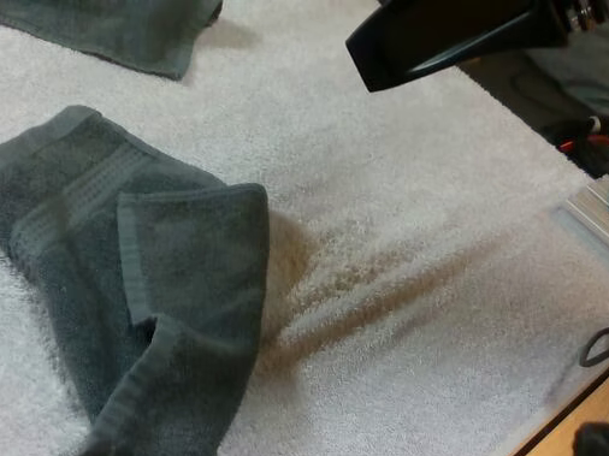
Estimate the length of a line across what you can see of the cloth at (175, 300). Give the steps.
True span ~ 14.8 cm
Endpoints: (64, 358), (266, 254)
Span in the image = sqrt((266 - 64)**2 + (358 - 254)**2) = 227 px
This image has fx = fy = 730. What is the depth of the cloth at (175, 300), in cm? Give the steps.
Depth = focal length * true span / span in the image = 730 * 14.8 / 227 = 47.6 cm
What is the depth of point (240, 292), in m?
0.466
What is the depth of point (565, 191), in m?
0.675
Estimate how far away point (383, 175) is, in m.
0.614
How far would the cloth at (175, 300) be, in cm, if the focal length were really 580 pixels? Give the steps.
Depth = focal length * true span / span in the image = 580 * 14.8 / 227 = 37.8 cm
